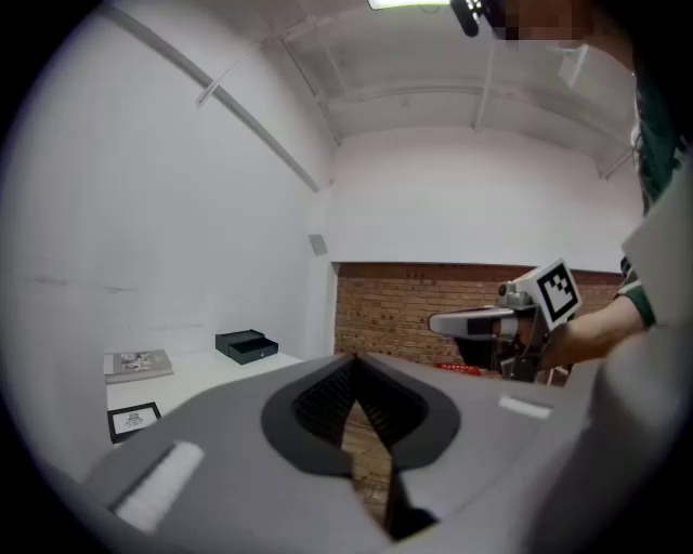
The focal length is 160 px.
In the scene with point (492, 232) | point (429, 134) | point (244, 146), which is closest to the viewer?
point (244, 146)

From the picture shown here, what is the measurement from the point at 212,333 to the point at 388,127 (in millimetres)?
2574

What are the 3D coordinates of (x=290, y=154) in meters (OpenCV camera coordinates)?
(-0.443, -0.953, 1.057)

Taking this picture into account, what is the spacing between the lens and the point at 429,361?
4.348 ft

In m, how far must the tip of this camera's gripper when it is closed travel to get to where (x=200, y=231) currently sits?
0.924

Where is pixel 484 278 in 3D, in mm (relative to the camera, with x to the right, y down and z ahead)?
(1252, 21, 1239)

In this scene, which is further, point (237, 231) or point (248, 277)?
point (248, 277)

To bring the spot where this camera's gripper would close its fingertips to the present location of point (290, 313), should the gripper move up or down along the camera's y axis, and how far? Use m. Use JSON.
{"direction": "down", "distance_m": 0.254}

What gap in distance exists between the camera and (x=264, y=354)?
73.0 centimetres

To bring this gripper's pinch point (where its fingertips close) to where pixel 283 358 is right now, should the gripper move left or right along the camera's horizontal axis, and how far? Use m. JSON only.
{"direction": "left", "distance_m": 0.346}

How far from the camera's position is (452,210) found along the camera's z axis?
1268 mm

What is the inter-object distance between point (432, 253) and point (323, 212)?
1.050m

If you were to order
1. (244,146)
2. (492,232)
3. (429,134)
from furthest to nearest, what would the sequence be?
1. (429,134)
2. (492,232)
3. (244,146)

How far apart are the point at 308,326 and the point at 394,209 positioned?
138.5 cm

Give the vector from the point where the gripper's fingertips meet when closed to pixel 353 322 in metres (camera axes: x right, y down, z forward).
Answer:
(0.051, 0.419, 1.501)

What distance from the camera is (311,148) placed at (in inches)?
50.74

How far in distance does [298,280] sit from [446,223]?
4.596 ft

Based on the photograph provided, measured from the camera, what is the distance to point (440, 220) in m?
1.293

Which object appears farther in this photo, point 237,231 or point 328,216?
point 328,216

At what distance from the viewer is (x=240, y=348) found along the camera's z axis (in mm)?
728

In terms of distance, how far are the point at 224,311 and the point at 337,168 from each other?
1.817 metres

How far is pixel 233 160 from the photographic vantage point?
27.91 inches

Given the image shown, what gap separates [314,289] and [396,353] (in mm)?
1002

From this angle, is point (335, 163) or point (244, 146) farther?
point (335, 163)

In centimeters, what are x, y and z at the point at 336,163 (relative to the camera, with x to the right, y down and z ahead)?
(-13.7, -134.2, 171.5)

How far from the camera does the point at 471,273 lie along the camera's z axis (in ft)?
4.222

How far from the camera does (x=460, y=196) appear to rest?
4.113 ft
